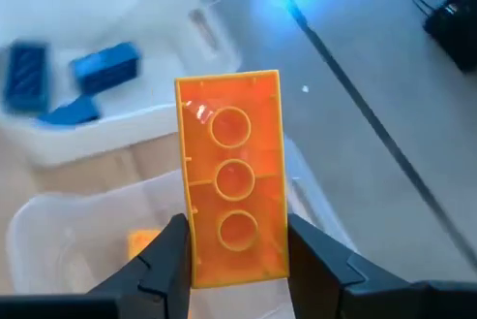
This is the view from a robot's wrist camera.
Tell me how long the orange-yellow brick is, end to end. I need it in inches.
2.4
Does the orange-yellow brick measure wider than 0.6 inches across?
yes
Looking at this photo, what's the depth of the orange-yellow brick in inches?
3.6
